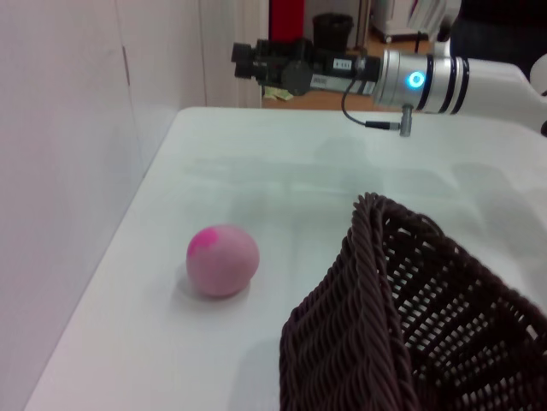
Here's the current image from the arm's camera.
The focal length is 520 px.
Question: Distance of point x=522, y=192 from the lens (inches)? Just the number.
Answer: 26.2

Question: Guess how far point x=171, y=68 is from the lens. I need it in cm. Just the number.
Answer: 76.1

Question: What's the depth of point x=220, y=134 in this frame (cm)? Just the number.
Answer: 78.7

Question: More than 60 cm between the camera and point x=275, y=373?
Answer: no

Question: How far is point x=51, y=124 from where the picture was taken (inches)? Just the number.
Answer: 16.2

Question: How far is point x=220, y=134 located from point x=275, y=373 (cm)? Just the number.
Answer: 44.5

